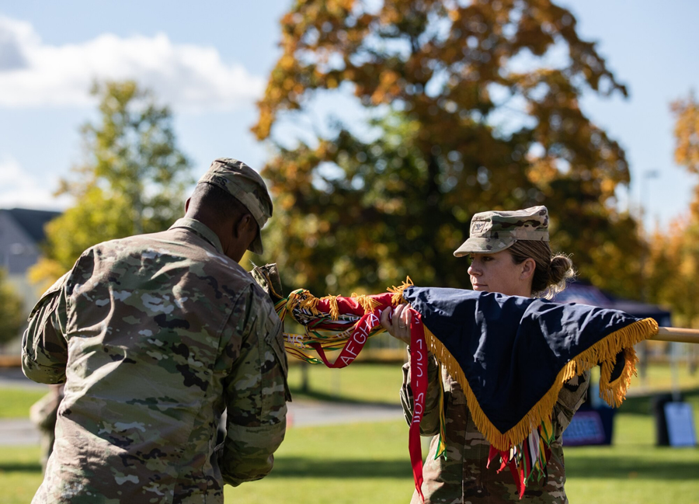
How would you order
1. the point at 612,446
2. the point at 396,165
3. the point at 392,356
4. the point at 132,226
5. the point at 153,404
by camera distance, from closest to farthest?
the point at 153,404
the point at 612,446
the point at 396,165
the point at 132,226
the point at 392,356

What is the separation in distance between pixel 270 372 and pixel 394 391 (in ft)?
120

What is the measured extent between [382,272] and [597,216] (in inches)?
229

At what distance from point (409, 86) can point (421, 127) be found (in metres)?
1.19

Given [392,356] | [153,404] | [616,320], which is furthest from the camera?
[392,356]

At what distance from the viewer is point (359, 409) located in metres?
31.2

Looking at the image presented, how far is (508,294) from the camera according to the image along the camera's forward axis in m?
3.58

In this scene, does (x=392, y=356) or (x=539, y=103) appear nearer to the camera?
(x=539, y=103)

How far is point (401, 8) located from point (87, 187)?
23881mm

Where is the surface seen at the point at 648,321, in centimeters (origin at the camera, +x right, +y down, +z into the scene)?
(123, 28, 307)

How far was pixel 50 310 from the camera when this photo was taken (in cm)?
298

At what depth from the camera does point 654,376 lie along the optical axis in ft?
150

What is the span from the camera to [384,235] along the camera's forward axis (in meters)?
19.0

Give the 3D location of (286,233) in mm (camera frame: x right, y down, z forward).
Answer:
(-1666, -491, 19719)

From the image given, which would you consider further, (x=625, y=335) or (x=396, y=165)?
(x=396, y=165)

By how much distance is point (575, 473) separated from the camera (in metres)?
12.2

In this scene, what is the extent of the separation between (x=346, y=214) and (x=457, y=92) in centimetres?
395

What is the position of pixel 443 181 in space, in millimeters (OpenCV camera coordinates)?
(2368, -1788, 18953)

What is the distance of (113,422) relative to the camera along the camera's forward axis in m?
2.59

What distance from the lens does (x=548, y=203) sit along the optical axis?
18141 millimetres

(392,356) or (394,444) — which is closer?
(394,444)

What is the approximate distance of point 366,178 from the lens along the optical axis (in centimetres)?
1942

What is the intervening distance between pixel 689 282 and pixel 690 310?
1.75 meters
